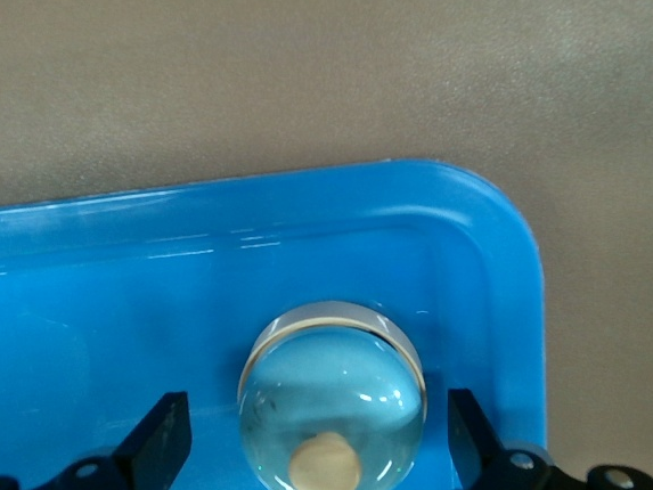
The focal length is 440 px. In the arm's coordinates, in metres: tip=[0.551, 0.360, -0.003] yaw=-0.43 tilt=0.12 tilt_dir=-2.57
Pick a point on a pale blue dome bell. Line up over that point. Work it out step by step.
Pale blue dome bell: pixel (332, 402)
Spot straight below the gripper: (318, 398)
Gap right in the image ≈ 0.008 m
Gap up in the image ≈ 0.023 m
Image right, in the arm's axes = (cos(yaw), sin(yaw)) = (cos(-0.43), sin(-0.43)) = (0.909, -0.417)
Image up, in the arm's axes = (-sin(yaw), cos(yaw)) = (0.417, 0.909)
Move = gap right × image right + gap up × image up = 0.008 × (0.909, -0.417) + 0.023 × (0.417, 0.909) = (0.017, 0.018) m
New position = tip + move = (0.551, 0.360) + (0.017, 0.018) = (0.568, 0.378) m
Distance to move = √(0.017² + 0.018²) = 0.025 m
Lined up before moving (within 0.02 m)? 0.025 ≥ 0.02, so no
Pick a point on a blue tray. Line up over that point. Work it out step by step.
Blue tray: pixel (494, 225)
Spot straight below the gripper: (318, 398)
Gap right in the image ≈ 0.051 m
Gap up in the image ≈ 0.072 m
Image right, in the arm's axes = (cos(yaw), sin(yaw)) = (cos(-0.43), sin(-0.43)) = (0.909, -0.417)
Image up, in the arm's axes = (-sin(yaw), cos(yaw)) = (0.417, 0.909)
Move = gap right × image right + gap up × image up = 0.051 × (0.909, -0.417) + 0.072 × (0.417, 0.909) = (0.076, 0.044) m
New position = tip + move = (0.551, 0.360) + (0.076, 0.044) = (0.627, 0.404) m
Distance to move = √(0.076² + 0.044²) = 0.088 m
Lined up before moving (within 0.02 m)? 0.088 ≥ 0.02, so no
